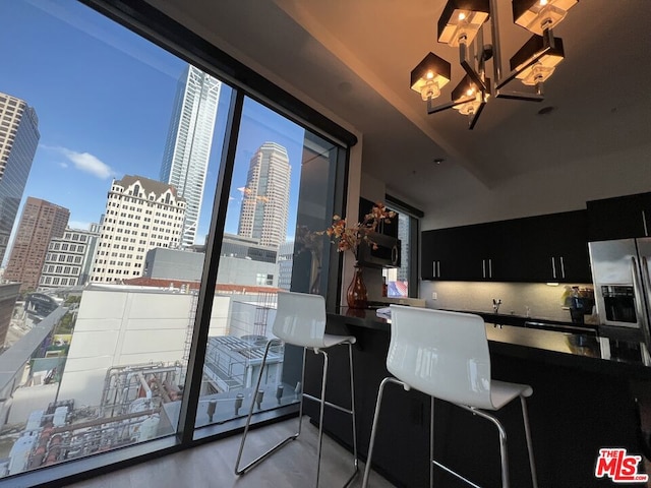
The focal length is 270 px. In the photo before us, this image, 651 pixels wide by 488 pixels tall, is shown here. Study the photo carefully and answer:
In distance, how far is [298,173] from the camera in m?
2.68

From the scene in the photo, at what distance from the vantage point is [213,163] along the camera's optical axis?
6.64ft

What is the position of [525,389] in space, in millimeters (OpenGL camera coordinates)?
(733, -535, -974)

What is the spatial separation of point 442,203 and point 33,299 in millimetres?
5268

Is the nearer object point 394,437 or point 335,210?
point 394,437

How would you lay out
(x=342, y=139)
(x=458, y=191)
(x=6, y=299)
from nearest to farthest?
(x=6, y=299) < (x=342, y=139) < (x=458, y=191)

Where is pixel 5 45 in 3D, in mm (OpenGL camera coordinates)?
(-1592, 990, -1322)

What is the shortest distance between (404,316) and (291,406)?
182cm

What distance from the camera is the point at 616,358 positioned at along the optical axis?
0.78 m

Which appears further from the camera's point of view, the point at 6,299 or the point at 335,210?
the point at 335,210

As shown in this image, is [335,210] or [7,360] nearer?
[7,360]

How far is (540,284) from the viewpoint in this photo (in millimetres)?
3740

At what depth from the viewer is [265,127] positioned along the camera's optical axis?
7.80 ft

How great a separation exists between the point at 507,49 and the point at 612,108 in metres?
1.51

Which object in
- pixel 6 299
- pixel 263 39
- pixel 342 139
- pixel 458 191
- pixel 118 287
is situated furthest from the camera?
pixel 458 191

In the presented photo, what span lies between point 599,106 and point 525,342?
2.97m

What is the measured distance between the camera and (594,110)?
2.62 meters

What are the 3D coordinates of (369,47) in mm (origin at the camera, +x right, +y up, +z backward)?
(345, 1537, -2074)

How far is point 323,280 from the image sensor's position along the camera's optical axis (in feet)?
8.99

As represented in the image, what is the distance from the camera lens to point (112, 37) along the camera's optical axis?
1.62 metres

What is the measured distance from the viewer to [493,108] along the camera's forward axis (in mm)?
2645

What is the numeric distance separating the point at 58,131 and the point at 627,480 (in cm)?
288

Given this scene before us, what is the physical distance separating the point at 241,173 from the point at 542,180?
4.28 meters
